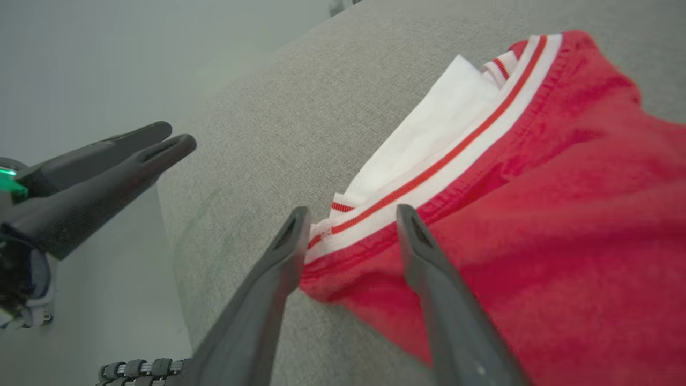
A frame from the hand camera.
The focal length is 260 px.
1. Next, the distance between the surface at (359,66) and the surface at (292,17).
My estimate is 62 centimetres.
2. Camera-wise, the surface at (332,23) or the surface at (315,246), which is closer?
The nearer one is the surface at (315,246).
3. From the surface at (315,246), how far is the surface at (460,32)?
Somewhere around 23 centimetres.
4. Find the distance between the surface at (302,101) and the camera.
24 centimetres or so.
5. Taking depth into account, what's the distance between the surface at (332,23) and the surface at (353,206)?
I get 32 centimetres.
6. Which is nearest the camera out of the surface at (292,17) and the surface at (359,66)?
The surface at (359,66).
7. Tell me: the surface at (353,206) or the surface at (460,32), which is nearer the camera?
Going with the surface at (353,206).
